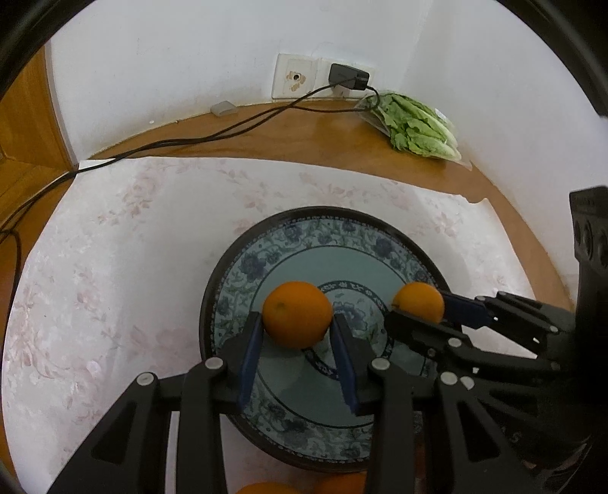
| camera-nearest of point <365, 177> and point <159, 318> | Point <159, 318>. |
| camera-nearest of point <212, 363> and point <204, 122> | Point <212, 363>. |
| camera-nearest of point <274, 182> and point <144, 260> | Point <144, 260>. |
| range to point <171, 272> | 0.141 m. |
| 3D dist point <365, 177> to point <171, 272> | 0.221 m. |
